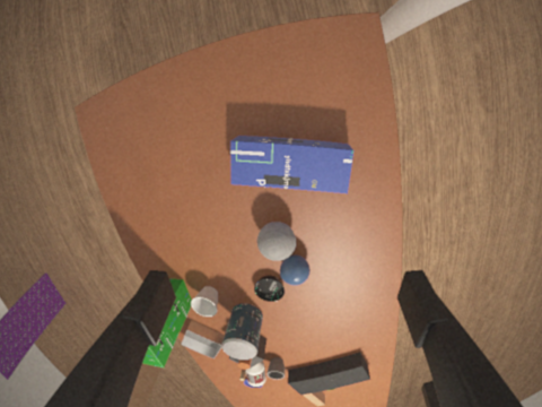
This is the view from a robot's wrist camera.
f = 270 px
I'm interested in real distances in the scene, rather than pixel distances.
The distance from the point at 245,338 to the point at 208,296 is 12 centimeters.
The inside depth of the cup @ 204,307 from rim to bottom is 4 centimeters.
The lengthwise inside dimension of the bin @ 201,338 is 9 centimeters.
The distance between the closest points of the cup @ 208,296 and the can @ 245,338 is 3 centimeters.
